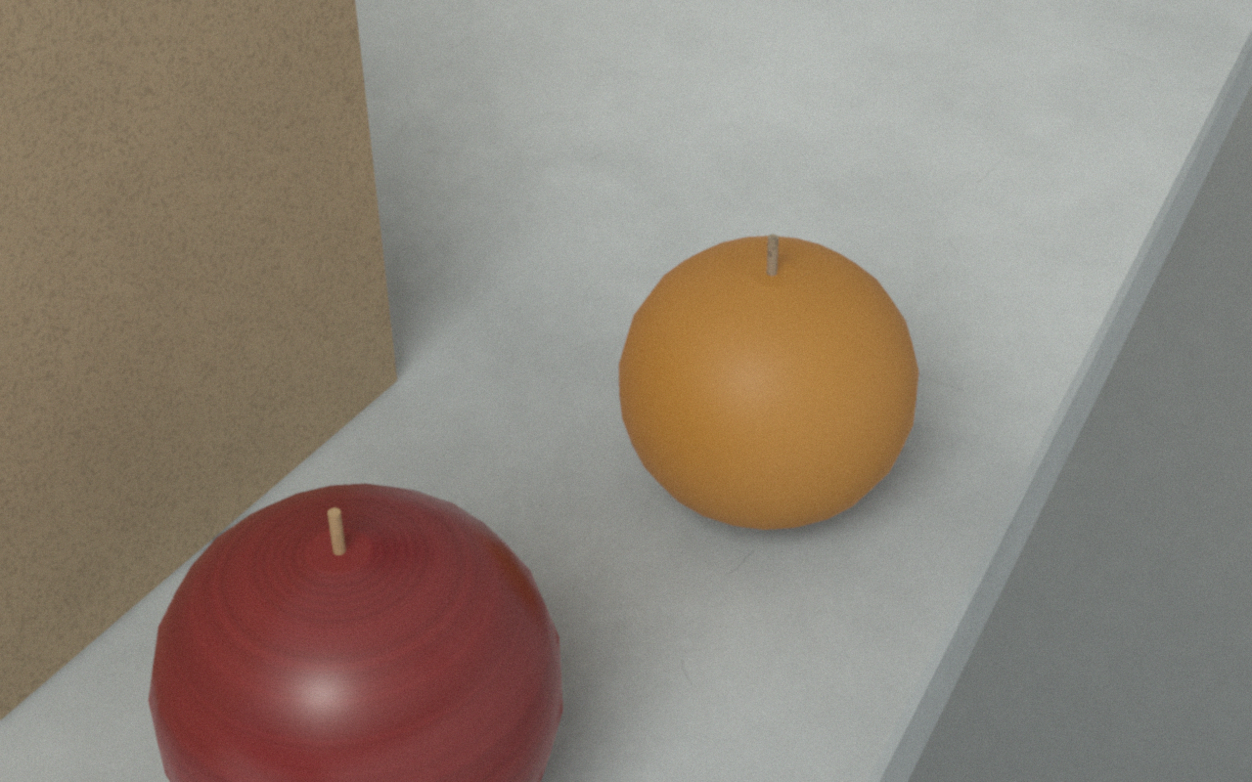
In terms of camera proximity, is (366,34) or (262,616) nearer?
(262,616)

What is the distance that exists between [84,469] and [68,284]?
0.157 ft

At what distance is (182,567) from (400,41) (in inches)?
9.77

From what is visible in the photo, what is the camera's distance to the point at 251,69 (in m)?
0.470

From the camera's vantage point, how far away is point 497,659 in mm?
406

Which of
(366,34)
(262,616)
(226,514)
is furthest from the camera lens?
(366,34)

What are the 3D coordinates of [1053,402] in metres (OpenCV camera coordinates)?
(0.113, 0.003, 0.558)

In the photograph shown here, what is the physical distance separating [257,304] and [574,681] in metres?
0.117

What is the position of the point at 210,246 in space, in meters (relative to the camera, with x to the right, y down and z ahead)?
(-0.094, -0.033, 0.480)

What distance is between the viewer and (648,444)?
0.499 meters

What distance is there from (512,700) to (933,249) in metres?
0.251

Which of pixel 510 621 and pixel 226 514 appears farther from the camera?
pixel 226 514

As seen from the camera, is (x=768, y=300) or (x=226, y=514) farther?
(x=226, y=514)

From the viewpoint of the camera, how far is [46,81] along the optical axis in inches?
16.47

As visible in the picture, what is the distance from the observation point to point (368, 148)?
1.698 ft

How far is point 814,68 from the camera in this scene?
68.6cm

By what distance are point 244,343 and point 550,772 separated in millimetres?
127

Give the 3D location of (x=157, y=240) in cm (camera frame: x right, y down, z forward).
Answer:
(-10.3, -3.3, 46.4)

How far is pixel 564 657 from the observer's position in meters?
0.491

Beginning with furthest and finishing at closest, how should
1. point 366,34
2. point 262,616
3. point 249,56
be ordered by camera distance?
point 366,34, point 249,56, point 262,616

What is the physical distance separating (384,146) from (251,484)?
0.163m

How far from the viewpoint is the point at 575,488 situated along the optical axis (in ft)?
1.755

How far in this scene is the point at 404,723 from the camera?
0.394 meters
